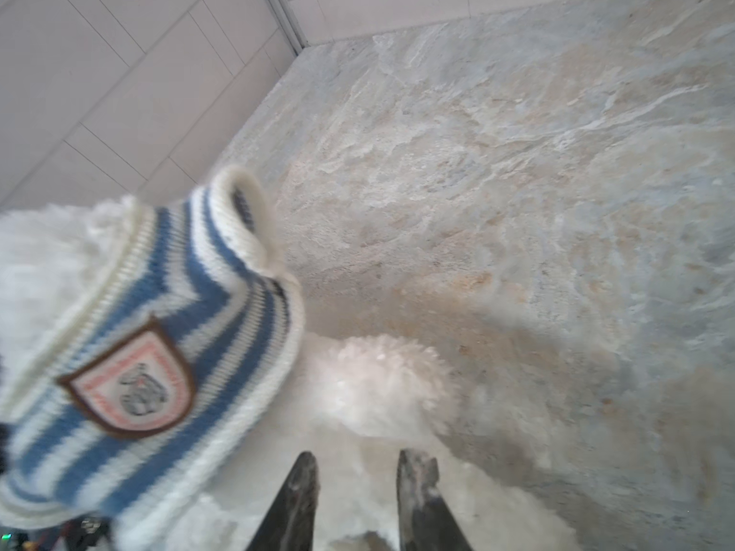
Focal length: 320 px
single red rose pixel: Not in the image.
